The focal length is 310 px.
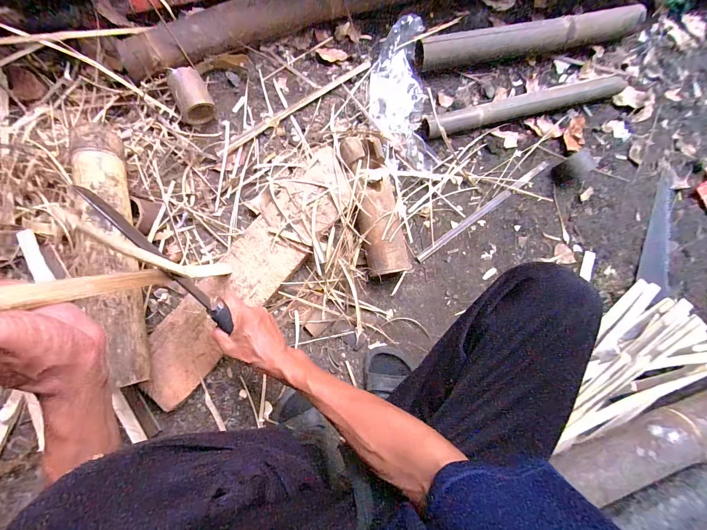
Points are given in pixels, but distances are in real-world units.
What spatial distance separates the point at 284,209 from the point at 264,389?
0.358 metres

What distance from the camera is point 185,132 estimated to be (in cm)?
64.2

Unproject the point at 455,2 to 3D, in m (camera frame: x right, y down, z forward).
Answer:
(0.238, -0.615, 0.717)

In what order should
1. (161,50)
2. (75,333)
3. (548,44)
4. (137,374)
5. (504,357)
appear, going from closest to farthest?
(75,333), (504,357), (137,374), (161,50), (548,44)

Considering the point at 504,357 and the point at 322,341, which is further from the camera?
the point at 322,341

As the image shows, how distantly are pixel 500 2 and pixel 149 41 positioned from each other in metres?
0.785

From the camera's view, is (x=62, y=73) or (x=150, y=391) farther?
(x=62, y=73)

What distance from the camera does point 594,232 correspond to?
2.356 ft

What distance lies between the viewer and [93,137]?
51.6 cm

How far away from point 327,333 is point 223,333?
252mm

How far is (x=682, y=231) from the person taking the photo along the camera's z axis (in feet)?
2.450

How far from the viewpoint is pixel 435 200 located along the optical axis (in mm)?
678

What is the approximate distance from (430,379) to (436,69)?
2.182 ft

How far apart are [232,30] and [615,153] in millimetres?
921

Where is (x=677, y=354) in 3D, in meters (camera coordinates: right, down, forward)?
(0.678, 0.187, 0.642)

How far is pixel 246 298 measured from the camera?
57.0 cm

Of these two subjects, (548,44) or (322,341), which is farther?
(548,44)

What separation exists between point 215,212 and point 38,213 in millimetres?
301

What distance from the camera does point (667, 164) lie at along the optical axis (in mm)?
757

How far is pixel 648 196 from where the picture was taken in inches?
29.11

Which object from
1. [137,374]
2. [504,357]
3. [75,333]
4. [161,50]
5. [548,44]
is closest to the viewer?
[75,333]

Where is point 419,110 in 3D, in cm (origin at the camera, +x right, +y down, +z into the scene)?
(14.7, -34.4, 68.3)

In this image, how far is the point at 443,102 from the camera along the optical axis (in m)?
0.704
